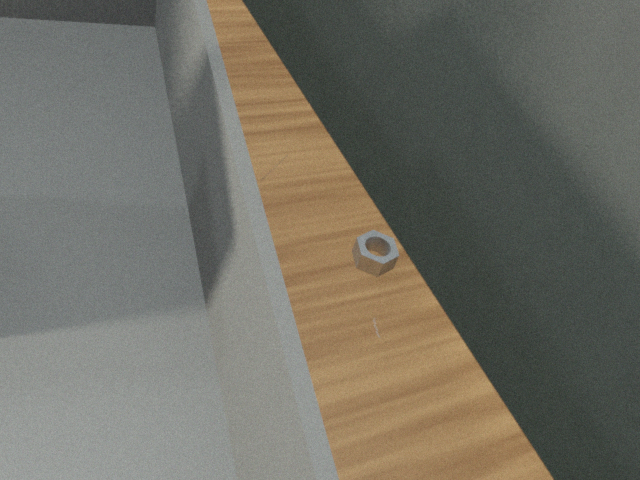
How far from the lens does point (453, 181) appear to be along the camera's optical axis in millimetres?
548

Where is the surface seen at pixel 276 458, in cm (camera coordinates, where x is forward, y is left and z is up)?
(17.0, 1.0, -5.2)

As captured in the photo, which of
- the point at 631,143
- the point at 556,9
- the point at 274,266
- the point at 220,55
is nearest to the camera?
the point at 274,266

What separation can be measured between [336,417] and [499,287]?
309mm

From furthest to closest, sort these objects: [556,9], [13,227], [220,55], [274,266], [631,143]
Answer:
1. [556,9]
2. [631,143]
3. [13,227]
4. [220,55]
5. [274,266]

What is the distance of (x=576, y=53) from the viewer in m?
0.42

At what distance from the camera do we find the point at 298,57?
749mm

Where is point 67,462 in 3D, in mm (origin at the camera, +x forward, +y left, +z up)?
(205, 73, -64)

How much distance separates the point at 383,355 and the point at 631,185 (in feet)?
0.72

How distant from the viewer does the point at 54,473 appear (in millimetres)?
203

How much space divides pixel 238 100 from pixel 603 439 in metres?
0.31

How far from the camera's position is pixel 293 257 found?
11.17 inches

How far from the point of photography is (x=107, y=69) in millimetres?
335

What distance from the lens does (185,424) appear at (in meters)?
0.22

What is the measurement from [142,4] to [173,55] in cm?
6.7

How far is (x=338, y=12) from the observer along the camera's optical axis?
66.0cm

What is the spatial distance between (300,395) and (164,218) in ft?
0.47

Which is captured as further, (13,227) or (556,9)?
(556,9)

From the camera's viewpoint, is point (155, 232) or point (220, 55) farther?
point (155, 232)

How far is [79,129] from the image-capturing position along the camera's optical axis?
0.30 meters

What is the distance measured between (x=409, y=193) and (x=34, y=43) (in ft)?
1.13

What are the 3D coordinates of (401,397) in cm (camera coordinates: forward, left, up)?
(25.0, -2.8, -5.5)
